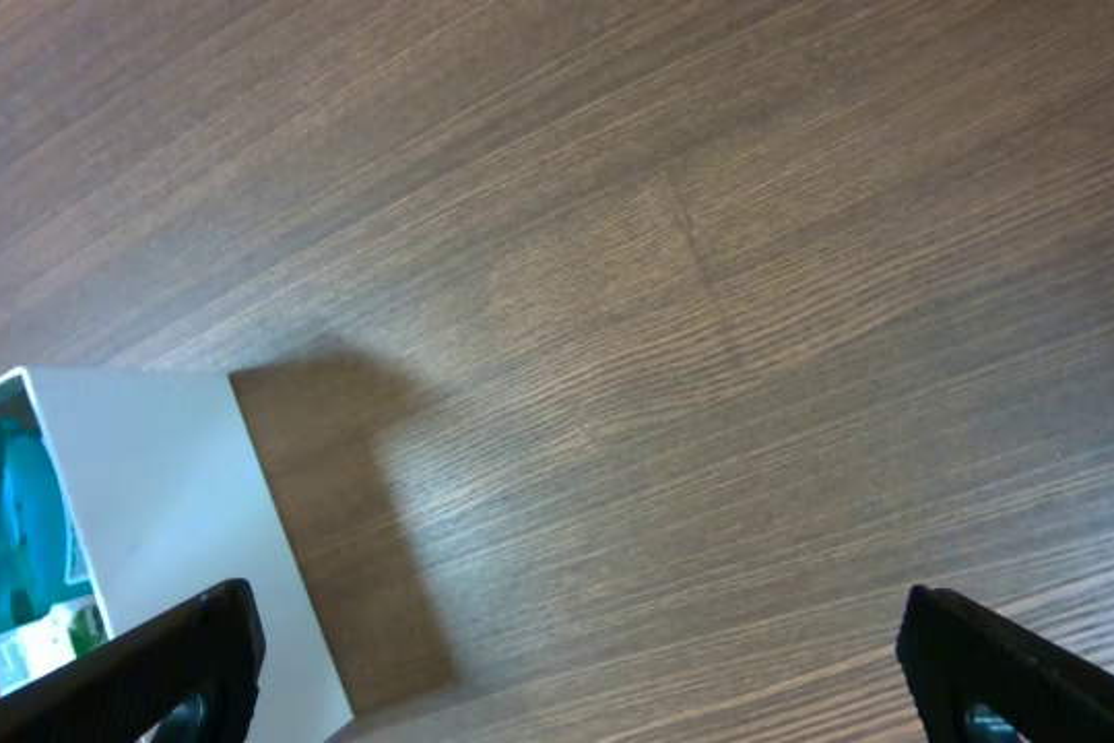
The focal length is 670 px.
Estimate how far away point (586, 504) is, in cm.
30.2
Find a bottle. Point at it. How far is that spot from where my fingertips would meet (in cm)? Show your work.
Where the fingertips would meet: at (596, 615), depth ≈ 9.5 cm
Bottle: at (15, 570), depth ≈ 23.0 cm
Ahead = object depth - fingertip depth = 23.0 - 9.5 = 13.5 cm
Right of the fingertips ≈ -20.2 cm
Down from the fingertips ≈ 3.5 cm
Total distance = √(ahead² + right² + down²) = √(13.5² + (-20.2)² + 3.5²) = 24.5 cm
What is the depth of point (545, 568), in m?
0.30
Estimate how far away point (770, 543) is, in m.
0.28
